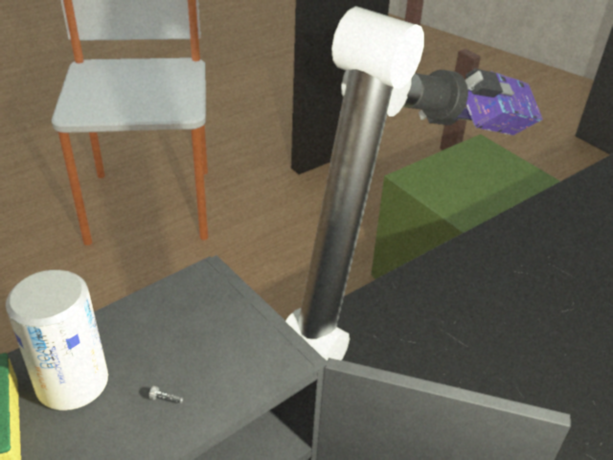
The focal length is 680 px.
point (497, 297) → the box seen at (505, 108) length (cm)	32.6
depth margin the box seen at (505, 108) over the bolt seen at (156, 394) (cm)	46.9
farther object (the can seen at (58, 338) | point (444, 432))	point (444, 432)
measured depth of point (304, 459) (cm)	76.4
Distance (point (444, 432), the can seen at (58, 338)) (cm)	38.7
